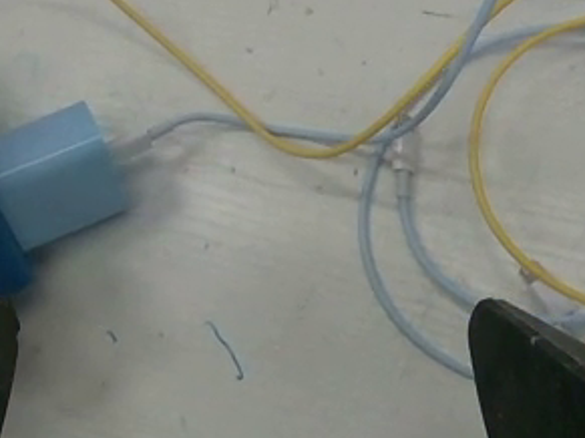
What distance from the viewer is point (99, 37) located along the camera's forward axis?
1.060 feet

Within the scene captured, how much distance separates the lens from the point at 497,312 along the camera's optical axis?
0.447 feet

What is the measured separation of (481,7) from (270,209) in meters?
0.106

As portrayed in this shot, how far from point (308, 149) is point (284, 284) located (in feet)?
0.163

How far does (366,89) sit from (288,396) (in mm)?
114

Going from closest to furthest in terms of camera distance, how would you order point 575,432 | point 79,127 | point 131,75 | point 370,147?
point 575,432, point 79,127, point 370,147, point 131,75

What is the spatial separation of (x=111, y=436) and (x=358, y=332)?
0.317 feet

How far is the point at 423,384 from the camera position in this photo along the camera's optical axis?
0.262 meters

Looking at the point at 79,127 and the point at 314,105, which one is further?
the point at 314,105

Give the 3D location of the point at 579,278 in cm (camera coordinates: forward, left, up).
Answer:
(26.0, -9.2, -1.9)

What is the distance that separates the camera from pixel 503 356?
0.132 meters

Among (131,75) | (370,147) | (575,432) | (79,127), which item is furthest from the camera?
(131,75)

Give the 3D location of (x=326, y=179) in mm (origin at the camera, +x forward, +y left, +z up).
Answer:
(287, -12, 14)

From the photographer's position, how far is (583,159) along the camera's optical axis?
0.883 feet

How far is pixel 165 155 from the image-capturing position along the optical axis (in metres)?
0.303

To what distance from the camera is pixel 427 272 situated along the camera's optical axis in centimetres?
27.1

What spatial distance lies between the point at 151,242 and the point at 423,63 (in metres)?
0.120

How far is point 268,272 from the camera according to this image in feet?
0.929

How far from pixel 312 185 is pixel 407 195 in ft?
0.112

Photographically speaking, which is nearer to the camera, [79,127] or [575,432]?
[575,432]

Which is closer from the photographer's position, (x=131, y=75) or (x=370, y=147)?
(x=370, y=147)

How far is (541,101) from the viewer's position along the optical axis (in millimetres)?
277

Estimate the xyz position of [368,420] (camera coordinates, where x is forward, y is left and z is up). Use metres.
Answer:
(0.263, -0.025, -0.067)
